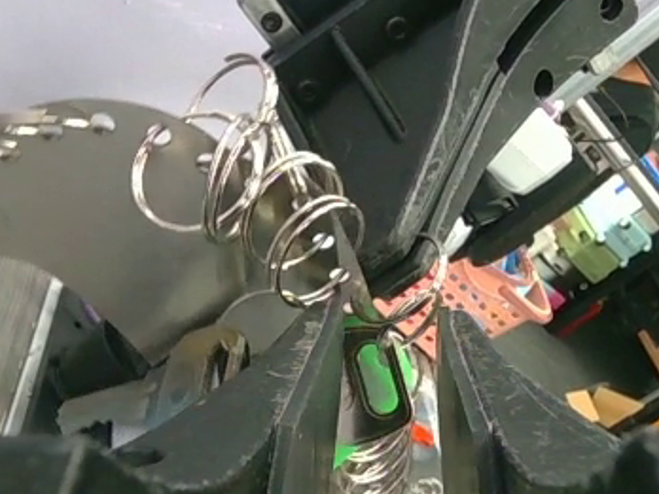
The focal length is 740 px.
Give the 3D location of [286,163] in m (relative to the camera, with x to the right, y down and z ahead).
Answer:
(-0.007, -0.015, 0.133)

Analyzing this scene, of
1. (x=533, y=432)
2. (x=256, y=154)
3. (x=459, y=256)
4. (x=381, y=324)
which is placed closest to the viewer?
(x=533, y=432)

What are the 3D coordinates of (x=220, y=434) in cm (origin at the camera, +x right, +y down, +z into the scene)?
(-1.2, 2.0, 8.2)

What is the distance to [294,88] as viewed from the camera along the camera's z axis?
0.206 metres

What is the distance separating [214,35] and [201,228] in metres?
0.626

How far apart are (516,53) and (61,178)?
0.120 metres

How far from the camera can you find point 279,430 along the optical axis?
0.084m

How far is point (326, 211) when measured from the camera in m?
0.137

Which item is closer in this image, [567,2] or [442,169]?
[442,169]

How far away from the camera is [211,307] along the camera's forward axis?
0.142 meters

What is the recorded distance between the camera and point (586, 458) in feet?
0.235

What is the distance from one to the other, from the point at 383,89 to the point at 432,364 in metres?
0.902

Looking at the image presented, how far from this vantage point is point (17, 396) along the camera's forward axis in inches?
20.05

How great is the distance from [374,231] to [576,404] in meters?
4.209

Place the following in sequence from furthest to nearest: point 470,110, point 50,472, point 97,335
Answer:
point 97,335 > point 470,110 > point 50,472

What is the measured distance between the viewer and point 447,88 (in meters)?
0.171

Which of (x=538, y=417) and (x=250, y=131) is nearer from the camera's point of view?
(x=538, y=417)

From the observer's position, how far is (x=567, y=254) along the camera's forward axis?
5.154 meters

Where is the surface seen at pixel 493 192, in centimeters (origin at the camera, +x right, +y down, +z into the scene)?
(12.5, -4.2, 55.8)

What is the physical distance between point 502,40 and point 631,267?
5.361 m

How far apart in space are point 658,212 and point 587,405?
3339 millimetres

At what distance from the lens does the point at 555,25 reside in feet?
0.642

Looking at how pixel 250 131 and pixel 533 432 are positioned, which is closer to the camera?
pixel 533 432
